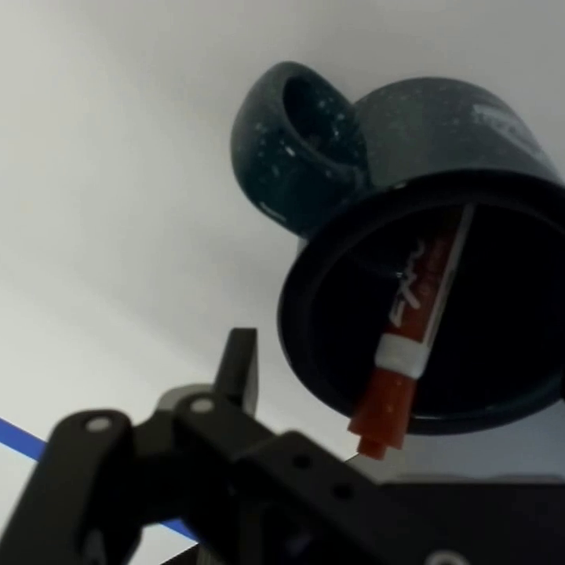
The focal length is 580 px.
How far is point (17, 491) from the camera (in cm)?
41.9
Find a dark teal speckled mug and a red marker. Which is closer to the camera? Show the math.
Dark teal speckled mug: at (446, 134), depth: about 17.4 cm
Red marker: at (413, 322), depth: about 19.6 cm
Depths: 17.4 < 19.6
Answer: dark teal speckled mug
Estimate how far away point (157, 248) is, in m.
0.278
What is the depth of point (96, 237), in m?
0.276
